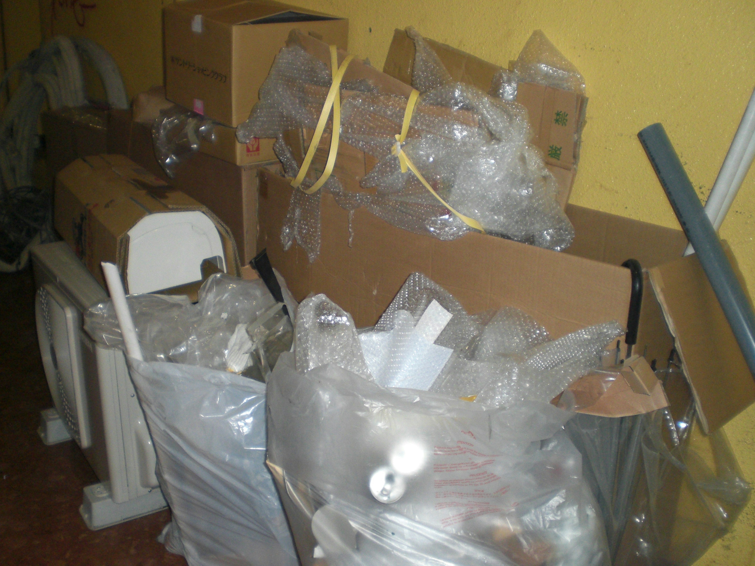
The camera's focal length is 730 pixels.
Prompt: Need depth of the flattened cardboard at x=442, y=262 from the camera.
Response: 142.2 cm.

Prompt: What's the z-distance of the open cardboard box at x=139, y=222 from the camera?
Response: 160.5 cm.

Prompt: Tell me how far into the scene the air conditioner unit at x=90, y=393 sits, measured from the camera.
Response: 165.3 cm.

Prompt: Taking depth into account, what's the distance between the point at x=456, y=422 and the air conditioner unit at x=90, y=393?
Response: 92.3 cm.

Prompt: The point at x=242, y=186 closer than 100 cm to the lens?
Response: No.

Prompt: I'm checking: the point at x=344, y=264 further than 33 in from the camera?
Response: Yes.

